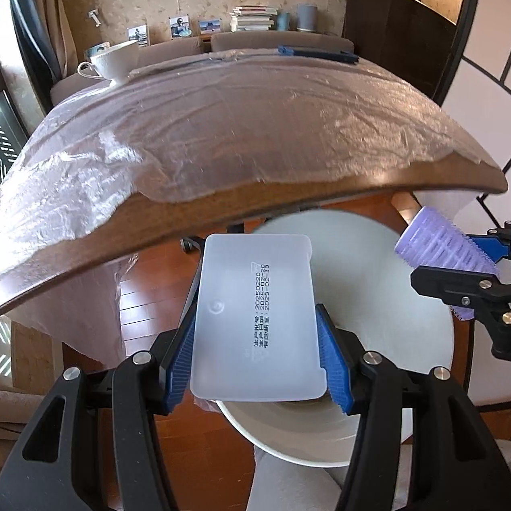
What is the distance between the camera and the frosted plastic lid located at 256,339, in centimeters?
9.1 centimeters
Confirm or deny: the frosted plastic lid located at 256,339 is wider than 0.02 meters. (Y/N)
Y
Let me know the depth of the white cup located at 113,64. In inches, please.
9.9 inches
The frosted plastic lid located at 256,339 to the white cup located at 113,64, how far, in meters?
0.425 meters
